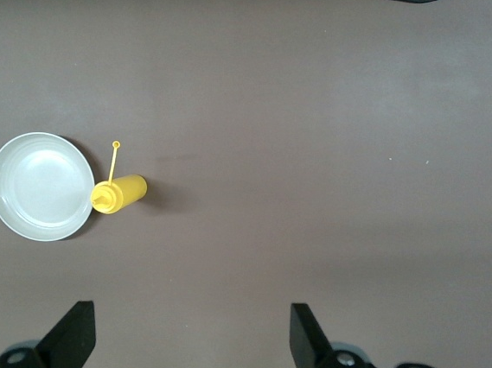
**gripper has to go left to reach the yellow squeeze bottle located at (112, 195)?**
yes

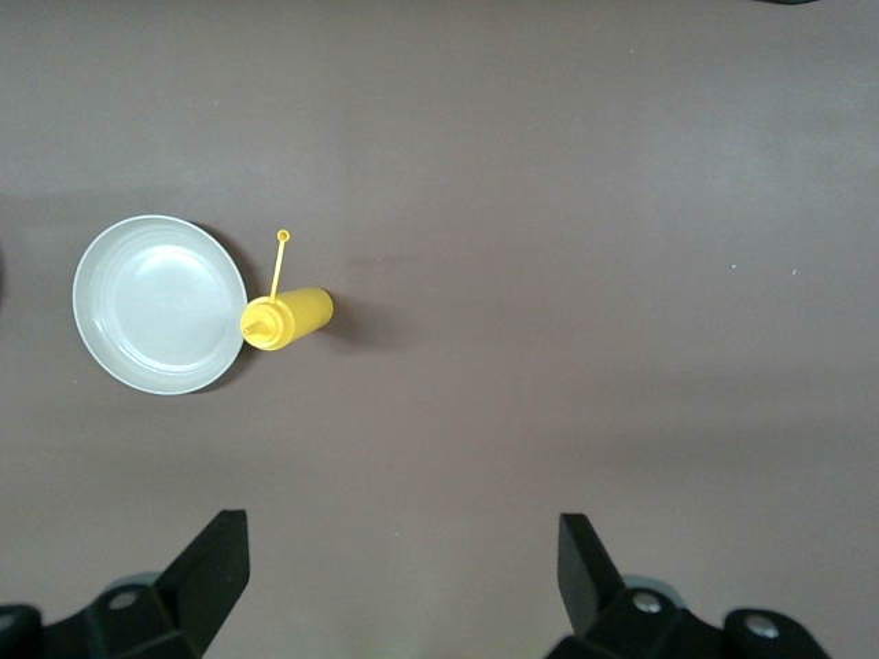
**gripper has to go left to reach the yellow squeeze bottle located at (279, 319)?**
yes

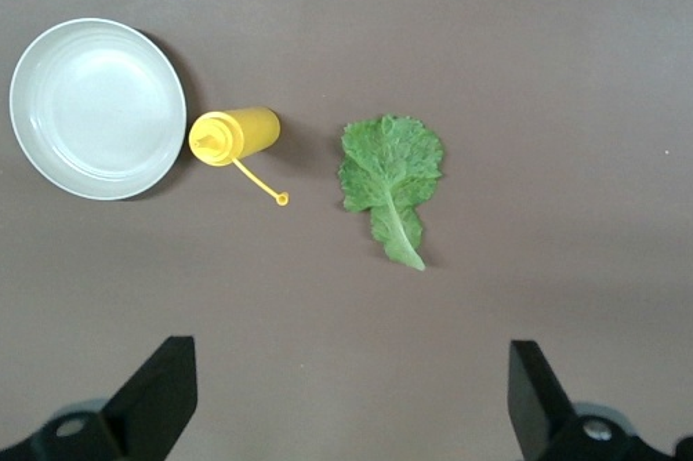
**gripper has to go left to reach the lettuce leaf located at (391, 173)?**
no

